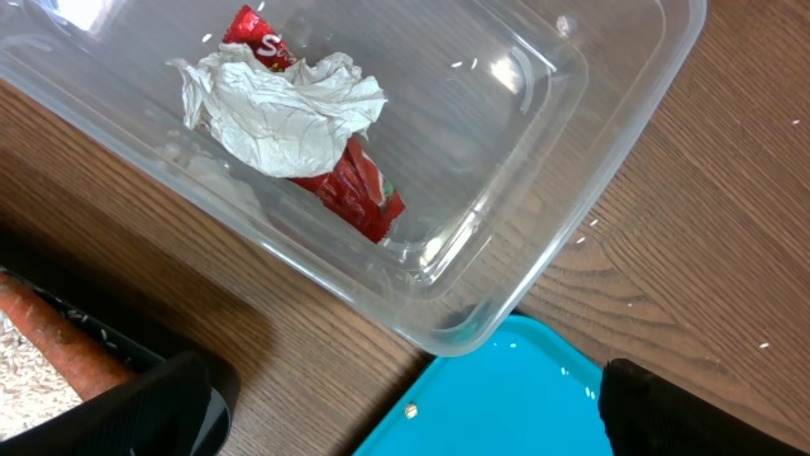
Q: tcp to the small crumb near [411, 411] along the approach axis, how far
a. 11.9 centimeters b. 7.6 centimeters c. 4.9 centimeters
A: a
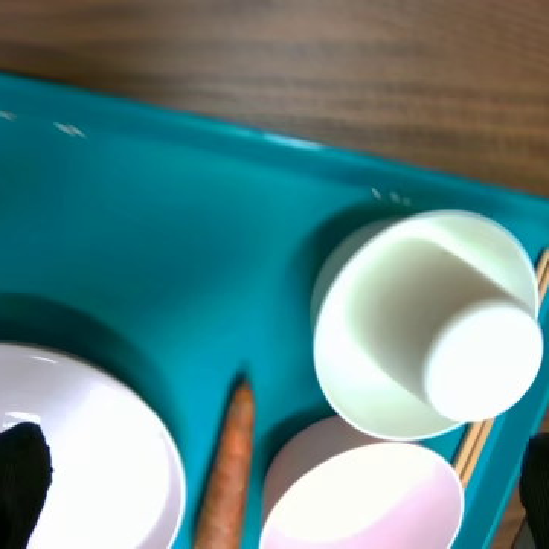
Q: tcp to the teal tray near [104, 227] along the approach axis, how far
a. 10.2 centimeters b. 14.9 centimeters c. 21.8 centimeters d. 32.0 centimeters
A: b
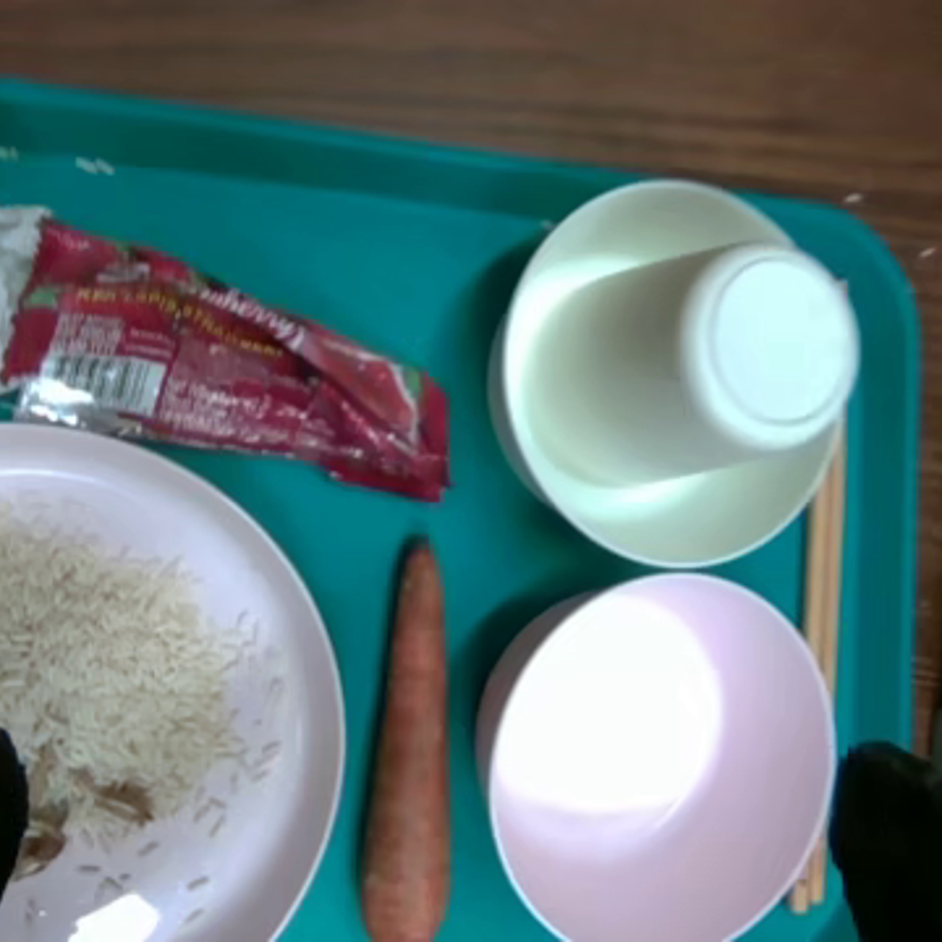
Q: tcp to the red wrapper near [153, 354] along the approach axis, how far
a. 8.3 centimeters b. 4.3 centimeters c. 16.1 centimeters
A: c
